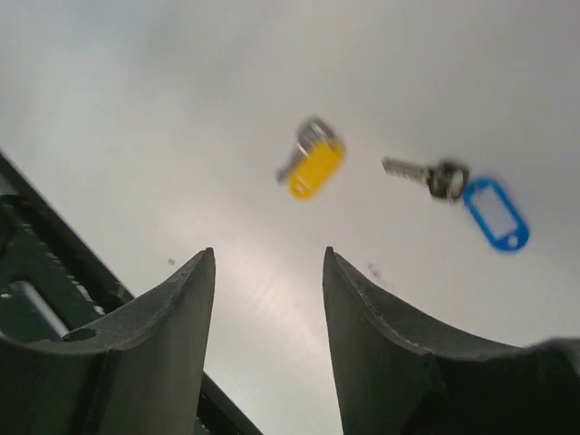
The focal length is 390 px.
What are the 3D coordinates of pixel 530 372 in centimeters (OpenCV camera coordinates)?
(2.2, 1.4, 3.7)

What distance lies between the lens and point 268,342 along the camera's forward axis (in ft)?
0.987

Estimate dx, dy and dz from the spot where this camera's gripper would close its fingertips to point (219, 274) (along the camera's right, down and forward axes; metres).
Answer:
(-0.048, 0.029, 0.164)

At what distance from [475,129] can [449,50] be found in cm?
5.3

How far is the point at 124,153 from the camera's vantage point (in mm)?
341

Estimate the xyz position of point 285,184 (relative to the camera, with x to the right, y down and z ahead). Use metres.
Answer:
(-0.004, -0.025, 0.291)

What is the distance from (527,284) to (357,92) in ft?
0.532

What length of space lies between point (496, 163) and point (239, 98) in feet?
0.606

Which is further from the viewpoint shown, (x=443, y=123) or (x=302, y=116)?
(x=302, y=116)

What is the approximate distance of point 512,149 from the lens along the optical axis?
24.2 centimetres

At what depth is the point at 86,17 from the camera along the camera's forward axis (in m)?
0.353

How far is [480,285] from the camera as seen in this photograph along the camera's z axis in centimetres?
25.0

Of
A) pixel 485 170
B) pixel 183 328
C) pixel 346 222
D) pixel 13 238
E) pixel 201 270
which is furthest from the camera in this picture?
pixel 13 238

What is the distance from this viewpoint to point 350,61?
0.272 meters

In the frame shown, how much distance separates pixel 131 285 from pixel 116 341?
11.74 inches

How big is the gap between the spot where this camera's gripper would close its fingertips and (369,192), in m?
0.141

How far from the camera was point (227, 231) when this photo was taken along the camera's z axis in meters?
0.308

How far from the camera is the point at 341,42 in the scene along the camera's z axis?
10.78 inches

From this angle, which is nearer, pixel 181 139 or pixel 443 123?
pixel 443 123

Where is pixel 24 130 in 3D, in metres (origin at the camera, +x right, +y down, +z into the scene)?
(-0.272, -0.089, 0.386)

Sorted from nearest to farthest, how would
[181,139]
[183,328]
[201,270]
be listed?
1. [183,328]
2. [201,270]
3. [181,139]

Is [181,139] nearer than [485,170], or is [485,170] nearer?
[485,170]

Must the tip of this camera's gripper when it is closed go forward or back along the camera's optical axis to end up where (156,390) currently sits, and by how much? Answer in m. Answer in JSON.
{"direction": "back", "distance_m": 0.079}

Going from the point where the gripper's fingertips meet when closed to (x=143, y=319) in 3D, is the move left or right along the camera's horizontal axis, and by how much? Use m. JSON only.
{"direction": "left", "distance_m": 0.023}

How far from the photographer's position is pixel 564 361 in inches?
1.31

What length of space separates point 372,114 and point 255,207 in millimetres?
109

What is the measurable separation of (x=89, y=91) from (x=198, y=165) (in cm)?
14.0
